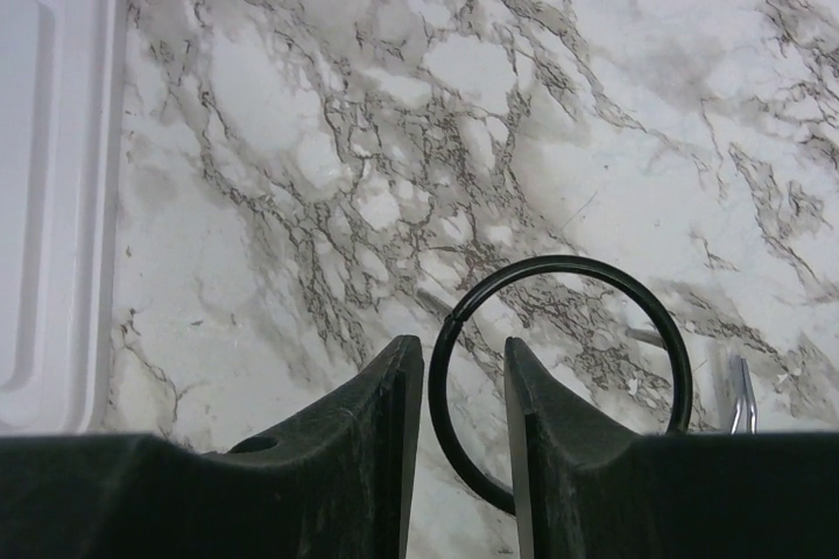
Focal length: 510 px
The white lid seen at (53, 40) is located 0.300 m from the end effector's fingertips.
